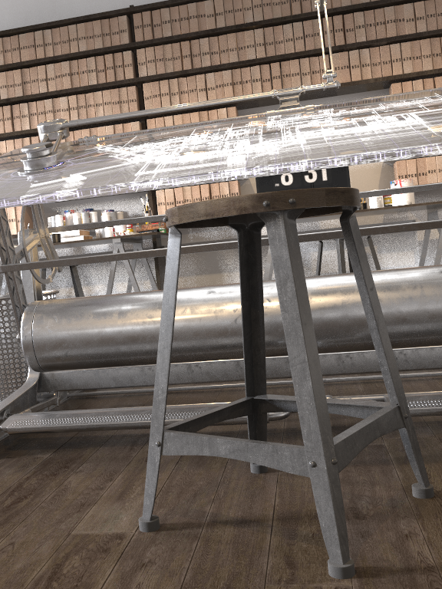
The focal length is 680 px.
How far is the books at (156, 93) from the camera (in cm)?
528.7
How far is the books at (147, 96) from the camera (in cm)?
530.5
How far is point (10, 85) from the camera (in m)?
5.516
